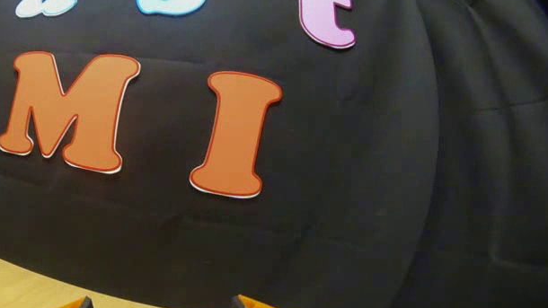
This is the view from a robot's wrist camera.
Q1. Compare the surface at <395, 73> with the surface at <144, 301>: which one is closer to the camera?
[1] the surface at <395, 73>
[2] the surface at <144, 301>
A1. 2

Q2. Compare the surface at <357, 39> with the surface at <149, 20>: which one is closer to the camera?
[1] the surface at <357, 39>
[2] the surface at <149, 20>
A2. 2

Q3. Estimate depth: the surface at <327, 279>.
[1] 17.1 inches
[2] 26.3 inches
A3. 2

Q4. What's the distance to the surface at <5, 243> from the camera position?
[1] 19.5 inches
[2] 9.4 inches
A4. 1

Q5. Check: the surface at <41, 72> nearer than 40 inches to camera?
[1] No
[2] Yes
A5. 2

